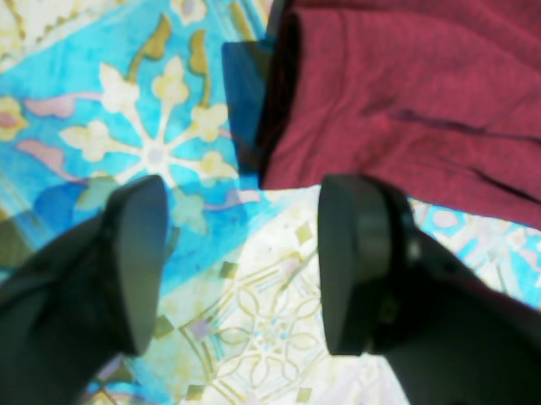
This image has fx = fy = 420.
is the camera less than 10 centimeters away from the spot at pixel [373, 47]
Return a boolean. false
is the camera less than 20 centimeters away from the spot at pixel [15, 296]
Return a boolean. true
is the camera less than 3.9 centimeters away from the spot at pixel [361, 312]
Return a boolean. false
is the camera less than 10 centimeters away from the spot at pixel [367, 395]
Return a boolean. false
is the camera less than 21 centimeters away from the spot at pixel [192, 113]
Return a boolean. true
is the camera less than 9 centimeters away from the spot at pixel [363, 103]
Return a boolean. false
